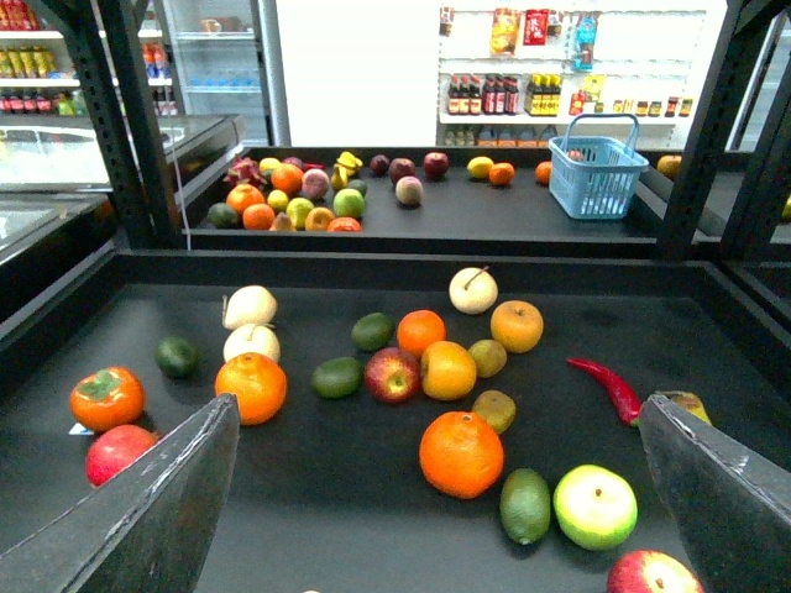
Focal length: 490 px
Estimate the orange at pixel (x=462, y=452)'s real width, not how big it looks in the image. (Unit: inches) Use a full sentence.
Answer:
In reality, the orange at pixel (x=462, y=452) is 3.8 inches wide.
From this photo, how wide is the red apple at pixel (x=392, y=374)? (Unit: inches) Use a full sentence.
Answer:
Edge to edge, the red apple at pixel (x=392, y=374) spans 3.0 inches.
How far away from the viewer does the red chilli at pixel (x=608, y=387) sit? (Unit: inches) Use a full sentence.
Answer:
The red chilli at pixel (x=608, y=387) sits 28.2 inches from the camera.
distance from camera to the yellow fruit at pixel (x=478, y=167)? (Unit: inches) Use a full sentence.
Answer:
The yellow fruit at pixel (x=478, y=167) lies at roughly 62.3 inches from the camera.
